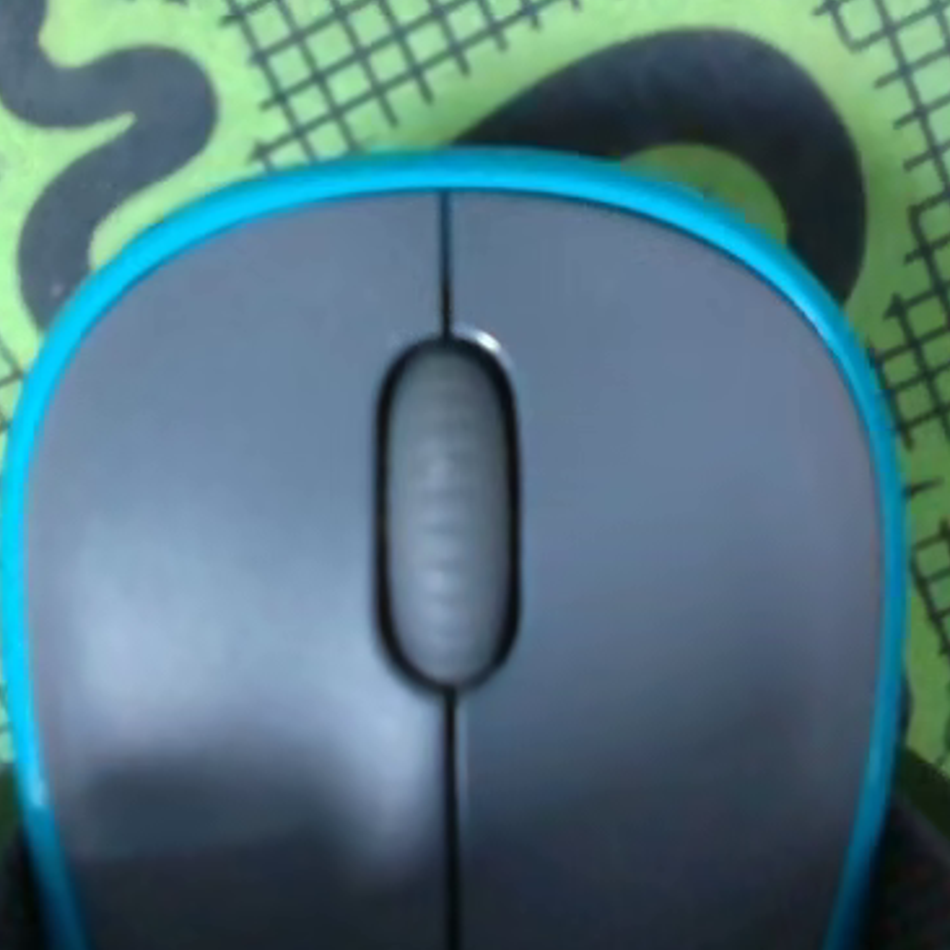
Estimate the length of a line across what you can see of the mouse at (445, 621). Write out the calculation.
Physical size ~ 5.5 cm
Endpoints: (1, 621), (901, 621)
Size in the image = 901 - 1 = 900 px
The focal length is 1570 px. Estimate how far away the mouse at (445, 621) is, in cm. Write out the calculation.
Depth = focal length * physical size / size in the image = 1570 * 5.5 / 900 = 9.6 cm
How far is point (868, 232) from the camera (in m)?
0.134
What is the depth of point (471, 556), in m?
0.091
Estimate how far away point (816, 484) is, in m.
0.094
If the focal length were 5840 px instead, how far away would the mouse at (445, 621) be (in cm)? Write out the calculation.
Depth = focal length * physical size / size in the image = 5840 * 5.5 / 900 = 35.7 cm
